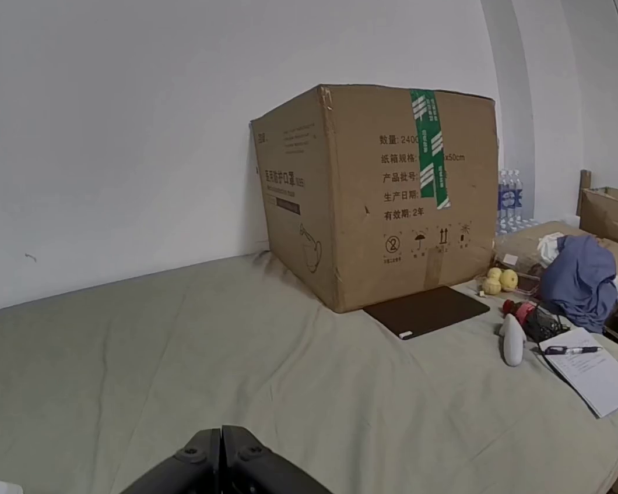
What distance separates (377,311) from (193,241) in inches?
28.93

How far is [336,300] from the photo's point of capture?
0.750m

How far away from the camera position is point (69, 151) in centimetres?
91.1

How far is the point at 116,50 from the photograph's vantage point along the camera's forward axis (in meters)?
0.899

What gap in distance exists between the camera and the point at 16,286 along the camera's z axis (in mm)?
904

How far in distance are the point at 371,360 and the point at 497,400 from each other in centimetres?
23.1

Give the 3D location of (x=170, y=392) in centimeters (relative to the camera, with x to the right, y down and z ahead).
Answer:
(-22.4, 24.3, 48.1)

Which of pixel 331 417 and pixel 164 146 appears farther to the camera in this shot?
pixel 164 146

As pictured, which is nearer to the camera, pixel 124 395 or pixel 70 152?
pixel 124 395

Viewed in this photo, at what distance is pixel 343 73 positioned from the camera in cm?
124.4

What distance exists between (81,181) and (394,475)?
1.198 meters

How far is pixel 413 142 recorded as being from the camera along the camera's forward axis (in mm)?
713

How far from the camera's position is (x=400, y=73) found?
1.340 m

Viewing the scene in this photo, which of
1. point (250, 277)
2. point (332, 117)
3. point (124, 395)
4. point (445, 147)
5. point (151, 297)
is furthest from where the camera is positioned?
point (250, 277)

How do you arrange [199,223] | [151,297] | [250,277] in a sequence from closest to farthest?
1. [151,297]
2. [250,277]
3. [199,223]

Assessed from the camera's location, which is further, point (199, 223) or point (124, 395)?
point (199, 223)

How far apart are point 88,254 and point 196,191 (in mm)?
459

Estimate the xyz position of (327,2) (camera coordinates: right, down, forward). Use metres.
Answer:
(0.138, -0.996, 1.143)

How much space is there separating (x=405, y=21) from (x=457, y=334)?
4.501ft

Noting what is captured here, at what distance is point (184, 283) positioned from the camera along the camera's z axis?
0.970 meters

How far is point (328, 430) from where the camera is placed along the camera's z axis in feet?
1.351

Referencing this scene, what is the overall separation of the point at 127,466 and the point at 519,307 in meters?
0.776

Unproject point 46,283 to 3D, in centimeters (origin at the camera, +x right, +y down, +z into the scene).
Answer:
(-96.1, 11.6, 95.7)
